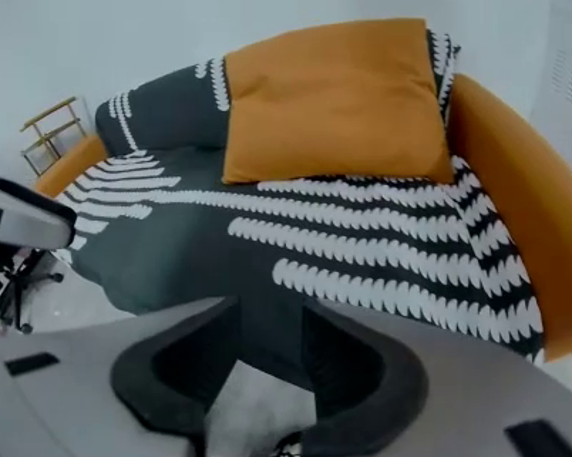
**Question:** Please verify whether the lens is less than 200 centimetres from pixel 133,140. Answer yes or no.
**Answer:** Yes

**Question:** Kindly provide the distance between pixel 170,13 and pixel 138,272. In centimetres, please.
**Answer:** 80.8 centimetres

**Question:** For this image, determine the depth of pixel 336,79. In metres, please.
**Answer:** 0.362 metres

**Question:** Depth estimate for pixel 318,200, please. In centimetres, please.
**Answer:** 41.9 centimetres

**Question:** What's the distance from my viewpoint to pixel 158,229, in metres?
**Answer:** 0.470 metres

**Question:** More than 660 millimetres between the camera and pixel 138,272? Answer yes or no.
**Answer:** No

